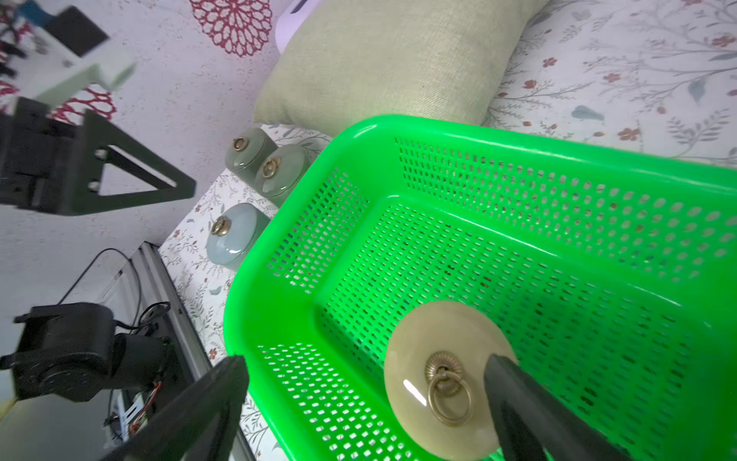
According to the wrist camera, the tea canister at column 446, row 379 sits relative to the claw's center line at 5 centimeters down.
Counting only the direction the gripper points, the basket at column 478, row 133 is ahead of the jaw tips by 17 centimeters.
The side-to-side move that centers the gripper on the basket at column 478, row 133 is 9 centimeters right.
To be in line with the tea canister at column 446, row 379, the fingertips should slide 5 centimeters right.
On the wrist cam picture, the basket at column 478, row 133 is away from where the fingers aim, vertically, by 6 centimeters up.
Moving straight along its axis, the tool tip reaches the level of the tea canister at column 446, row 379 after 3 centimeters.
